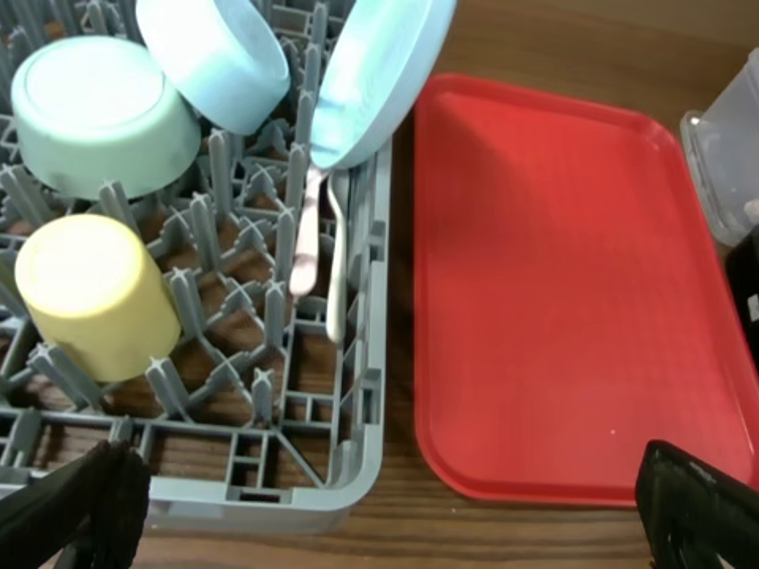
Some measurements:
### How long is the yellow cup from one end to the other? Answer in inches.
3.7 inches.

### For this photo, is the red tray or the yellow cup closer to the camera?
The yellow cup.

